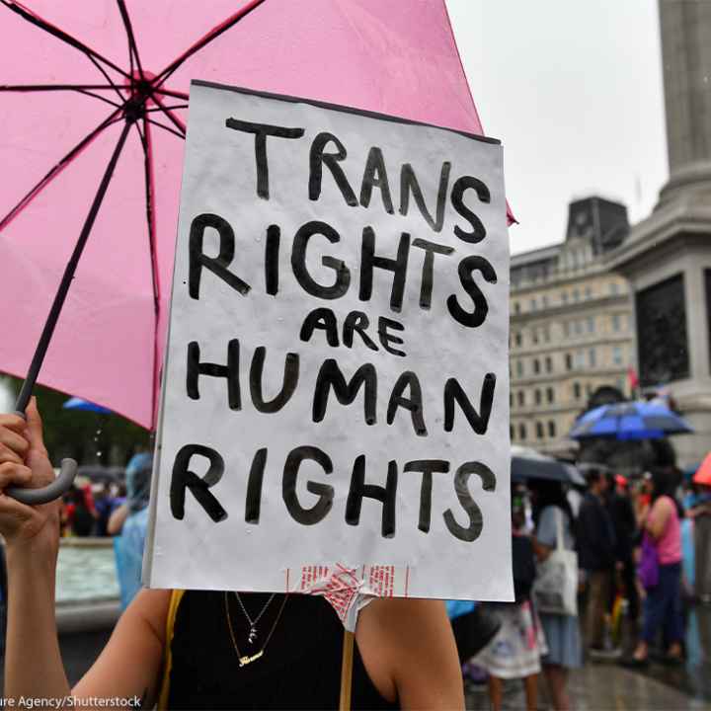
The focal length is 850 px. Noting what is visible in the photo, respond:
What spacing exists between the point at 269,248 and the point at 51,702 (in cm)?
85

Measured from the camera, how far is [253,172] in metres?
1.45

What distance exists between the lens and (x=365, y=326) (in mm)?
1475

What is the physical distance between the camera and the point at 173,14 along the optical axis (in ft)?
6.61

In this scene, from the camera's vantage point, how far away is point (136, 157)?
2293mm

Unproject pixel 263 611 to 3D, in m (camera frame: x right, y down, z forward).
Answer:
(-0.19, 0.52, 1.72)

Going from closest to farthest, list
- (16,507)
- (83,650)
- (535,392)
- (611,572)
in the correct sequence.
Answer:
(16,507)
(83,650)
(611,572)
(535,392)

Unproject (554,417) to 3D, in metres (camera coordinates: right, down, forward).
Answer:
(17.82, 5.53, 76.12)

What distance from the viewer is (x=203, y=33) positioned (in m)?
2.00

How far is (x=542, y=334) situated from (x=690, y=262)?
199ft

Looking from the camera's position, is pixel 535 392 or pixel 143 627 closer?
pixel 143 627

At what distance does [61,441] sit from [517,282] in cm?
4172

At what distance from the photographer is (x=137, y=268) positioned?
236 cm

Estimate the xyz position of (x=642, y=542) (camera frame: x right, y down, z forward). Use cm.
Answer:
(282, 184, 835)

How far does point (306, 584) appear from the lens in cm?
137

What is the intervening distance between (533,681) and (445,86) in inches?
183

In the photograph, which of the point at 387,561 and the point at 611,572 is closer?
the point at 387,561

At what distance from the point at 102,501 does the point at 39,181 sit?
20.7 metres

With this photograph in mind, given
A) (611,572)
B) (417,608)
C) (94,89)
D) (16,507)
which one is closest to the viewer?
(16,507)

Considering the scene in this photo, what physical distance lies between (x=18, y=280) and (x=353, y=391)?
1.10 meters

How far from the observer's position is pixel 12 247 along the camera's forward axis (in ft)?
7.10

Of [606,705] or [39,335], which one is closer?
[39,335]

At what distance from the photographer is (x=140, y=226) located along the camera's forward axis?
2.34 meters
